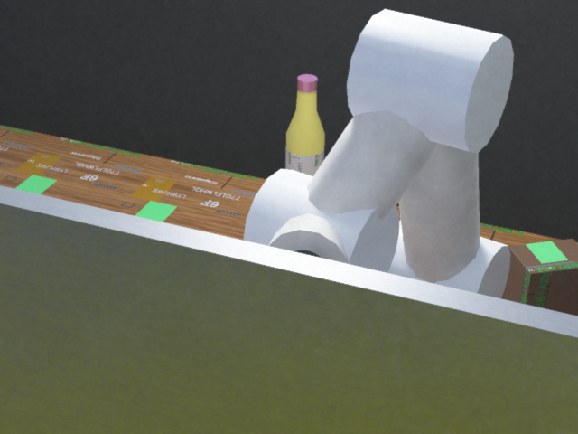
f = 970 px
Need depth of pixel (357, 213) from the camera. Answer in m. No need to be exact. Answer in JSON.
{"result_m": 0.9}
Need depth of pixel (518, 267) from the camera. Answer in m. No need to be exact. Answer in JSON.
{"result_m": 1.2}
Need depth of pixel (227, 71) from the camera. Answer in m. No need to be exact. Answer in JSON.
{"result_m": 2.0}
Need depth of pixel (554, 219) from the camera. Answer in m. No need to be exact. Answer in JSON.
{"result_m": 1.9}
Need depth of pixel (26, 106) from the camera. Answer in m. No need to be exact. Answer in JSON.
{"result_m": 2.2}
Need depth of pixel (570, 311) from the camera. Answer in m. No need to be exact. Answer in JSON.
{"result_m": 1.2}
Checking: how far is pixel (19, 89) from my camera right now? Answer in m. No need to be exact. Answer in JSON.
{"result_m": 2.2}
